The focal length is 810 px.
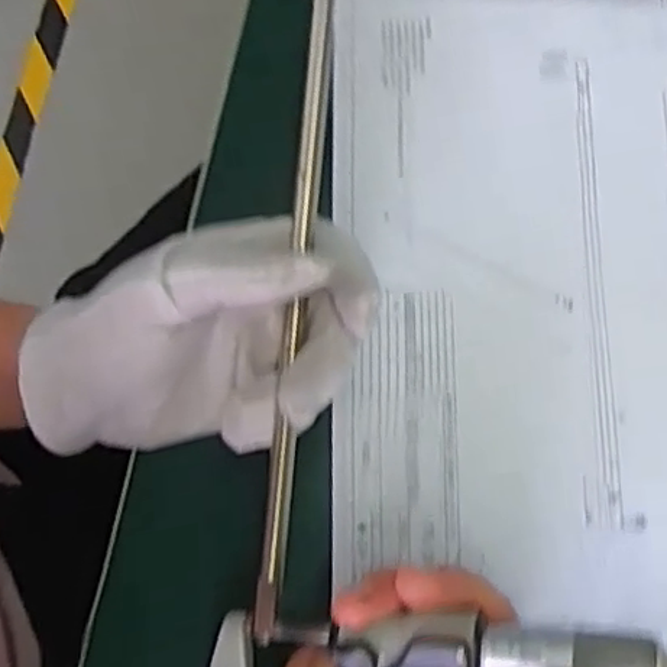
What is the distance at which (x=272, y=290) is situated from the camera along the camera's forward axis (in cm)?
27.2

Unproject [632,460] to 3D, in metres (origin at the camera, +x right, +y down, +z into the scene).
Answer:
(0.121, 0.052, 0.319)

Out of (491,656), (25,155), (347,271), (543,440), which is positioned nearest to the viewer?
(491,656)

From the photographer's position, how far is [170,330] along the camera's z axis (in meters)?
0.281

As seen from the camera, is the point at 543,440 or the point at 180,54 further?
the point at 180,54

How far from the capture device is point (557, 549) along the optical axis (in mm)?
312

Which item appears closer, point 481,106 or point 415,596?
point 415,596

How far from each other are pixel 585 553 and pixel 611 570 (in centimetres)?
1.2

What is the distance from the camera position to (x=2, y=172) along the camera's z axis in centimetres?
109.3

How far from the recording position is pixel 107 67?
3.755ft

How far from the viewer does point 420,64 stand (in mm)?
351

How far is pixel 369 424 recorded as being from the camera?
322mm

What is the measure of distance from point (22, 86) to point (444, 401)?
976mm

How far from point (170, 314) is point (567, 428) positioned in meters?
0.162

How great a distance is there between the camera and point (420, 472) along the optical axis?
0.320m

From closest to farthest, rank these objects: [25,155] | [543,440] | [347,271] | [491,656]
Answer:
1. [491,656]
2. [347,271]
3. [543,440]
4. [25,155]

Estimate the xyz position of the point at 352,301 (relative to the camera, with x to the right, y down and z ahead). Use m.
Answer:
(0.007, -0.011, 0.272)

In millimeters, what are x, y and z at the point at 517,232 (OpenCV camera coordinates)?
(79, -44, 340)

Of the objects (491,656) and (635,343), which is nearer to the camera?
(491,656)

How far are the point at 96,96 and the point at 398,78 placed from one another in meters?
0.883

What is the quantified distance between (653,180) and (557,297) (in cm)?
7.1

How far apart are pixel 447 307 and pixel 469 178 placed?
0.059 metres

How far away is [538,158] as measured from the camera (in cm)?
34.7
